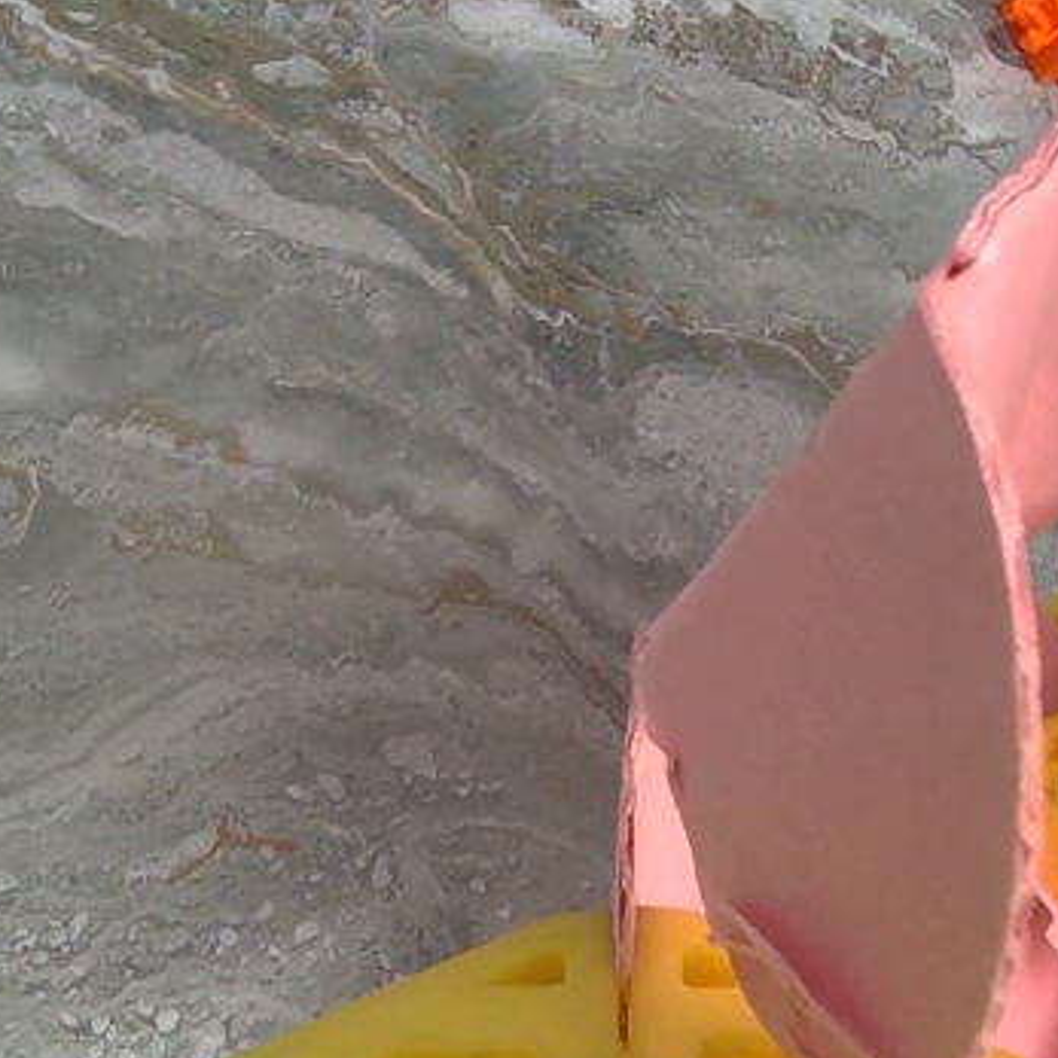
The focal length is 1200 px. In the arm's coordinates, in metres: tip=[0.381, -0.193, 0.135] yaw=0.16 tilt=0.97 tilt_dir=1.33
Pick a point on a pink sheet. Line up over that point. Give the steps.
Pink sheet: at (846, 684)
Where the gripper would land: (249, 1024)
Gap right in the picture ≈ -0.009 m (measured parallel to the ground, though from here the point appears right of the landing spot)
Gap up in the picture ≈ 0.013 m
Picture right, in the arm's axes = (cos(yaw), sin(yaw)) = (cos(0.16), sin(0.16)) = (0.987, 0.159)
Picture up, in the arm's axes = (-sin(yaw), cos(yaw)) = (-0.159, 0.987)
Move = gap right × picture right + gap up × picture up = -0.009 × (0.987, 0.159) + 0.013 × (-0.159, 0.987) = (-0.011, 0.011) m
Goal = tip + move = (0.381, -0.193) + (-0.011, 0.011) = (0.370, -0.182) m
Distance to move = √((-0.011)² + 0.011²) = 0.016 m
Lined up before the move (within 0.02 m)? 0.016 < 0.02, so yes
